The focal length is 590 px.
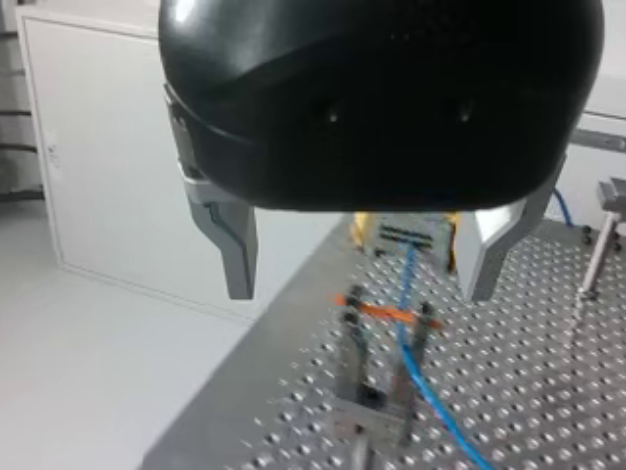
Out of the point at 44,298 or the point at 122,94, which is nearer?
the point at 122,94

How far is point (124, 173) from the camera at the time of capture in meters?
1.539

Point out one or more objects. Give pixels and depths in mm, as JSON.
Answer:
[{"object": "clip", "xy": [353, 339], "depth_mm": 214}, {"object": "grey-headed post", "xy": [601, 255], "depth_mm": 534}]

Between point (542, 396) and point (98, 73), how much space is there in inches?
51.50

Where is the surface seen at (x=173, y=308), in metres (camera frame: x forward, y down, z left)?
(1.646, 0.204, 0.388)

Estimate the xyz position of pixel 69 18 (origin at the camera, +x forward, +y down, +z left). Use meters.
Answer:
(1.397, -0.501, 0.565)

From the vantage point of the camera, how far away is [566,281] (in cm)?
57.6

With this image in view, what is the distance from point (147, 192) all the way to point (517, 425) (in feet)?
4.252

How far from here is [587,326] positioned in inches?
20.09

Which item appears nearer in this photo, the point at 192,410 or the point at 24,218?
the point at 192,410

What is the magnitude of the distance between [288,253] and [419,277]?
91.4cm

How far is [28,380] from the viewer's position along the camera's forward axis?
135.6cm

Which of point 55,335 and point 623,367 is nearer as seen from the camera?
point 623,367

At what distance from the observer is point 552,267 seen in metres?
0.597

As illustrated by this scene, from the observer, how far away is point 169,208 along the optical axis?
1.535 m

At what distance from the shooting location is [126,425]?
1.264m

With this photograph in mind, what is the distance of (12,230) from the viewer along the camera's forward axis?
1947 mm

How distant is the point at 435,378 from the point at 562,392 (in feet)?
0.304
